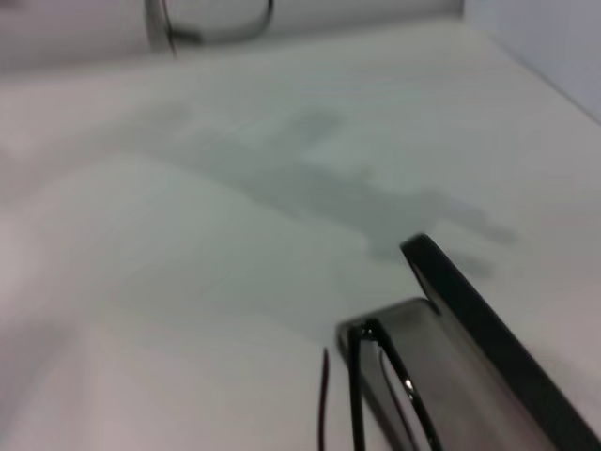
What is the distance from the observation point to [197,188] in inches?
17.45

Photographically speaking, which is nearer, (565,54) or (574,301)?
(574,301)

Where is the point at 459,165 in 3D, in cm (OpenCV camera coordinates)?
(12.6, -5.0, 47.0)

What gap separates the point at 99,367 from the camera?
1.079 feet

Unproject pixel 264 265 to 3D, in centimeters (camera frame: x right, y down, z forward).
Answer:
(-2.9, 2.6, 38.8)

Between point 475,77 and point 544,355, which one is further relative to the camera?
point 475,77

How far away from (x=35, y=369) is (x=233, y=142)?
0.24 metres

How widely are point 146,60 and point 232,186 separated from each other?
8.80 inches

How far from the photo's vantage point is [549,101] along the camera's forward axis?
53.6cm

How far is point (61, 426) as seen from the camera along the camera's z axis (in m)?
0.30

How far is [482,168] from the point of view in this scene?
0.47m

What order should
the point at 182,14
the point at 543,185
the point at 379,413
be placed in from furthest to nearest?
the point at 182,14, the point at 543,185, the point at 379,413

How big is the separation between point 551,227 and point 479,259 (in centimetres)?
6.9

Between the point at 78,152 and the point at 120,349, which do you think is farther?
the point at 78,152

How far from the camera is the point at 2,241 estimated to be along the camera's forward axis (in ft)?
1.31

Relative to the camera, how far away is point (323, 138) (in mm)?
493

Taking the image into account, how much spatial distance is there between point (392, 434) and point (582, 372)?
12.7cm

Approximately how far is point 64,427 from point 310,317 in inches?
5.90

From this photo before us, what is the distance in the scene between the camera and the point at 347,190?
0.45 metres

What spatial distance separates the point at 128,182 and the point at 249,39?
25.5 centimetres

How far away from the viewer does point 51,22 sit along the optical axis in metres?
0.56

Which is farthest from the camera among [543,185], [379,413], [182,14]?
[182,14]

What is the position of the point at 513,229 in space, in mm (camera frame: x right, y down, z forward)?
(152, 2, 421)
